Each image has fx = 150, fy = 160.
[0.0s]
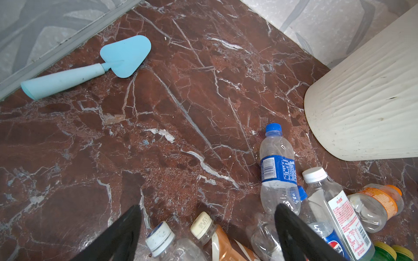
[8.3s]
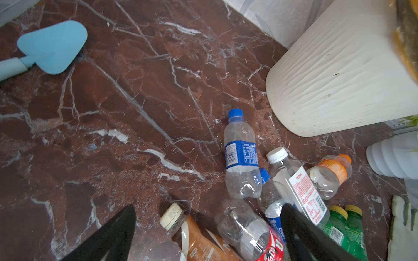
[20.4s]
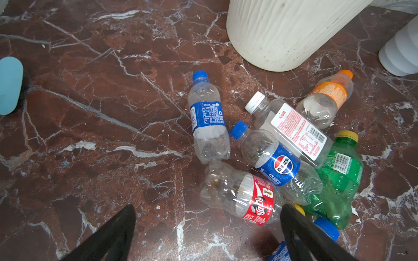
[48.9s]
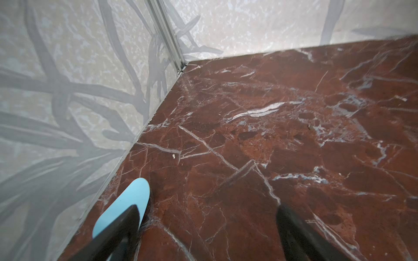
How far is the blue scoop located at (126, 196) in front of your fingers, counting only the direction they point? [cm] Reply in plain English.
Along the gripper's pointing direction, the blue scoop located at (126, 196) lies ahead of the fingertips by 7.9cm.
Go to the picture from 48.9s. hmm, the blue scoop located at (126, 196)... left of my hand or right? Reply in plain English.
The blue scoop located at (126, 196) lies to the gripper's left.
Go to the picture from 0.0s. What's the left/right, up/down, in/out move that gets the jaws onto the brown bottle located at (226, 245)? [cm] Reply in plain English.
To bring the fingertips to the brown bottle located at (226, 245), the gripper must move 2.6cm right, 14.0cm down and 5.3cm forward.
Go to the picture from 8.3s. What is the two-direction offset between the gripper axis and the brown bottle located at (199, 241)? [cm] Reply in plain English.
The end effector points straight at the brown bottle located at (199, 241) after shifting 1.1cm left and 13.0cm down.
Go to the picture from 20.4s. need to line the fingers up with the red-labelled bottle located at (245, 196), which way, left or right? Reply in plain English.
Horizontally, the red-labelled bottle located at (245, 196) is offset from the gripper to the right.
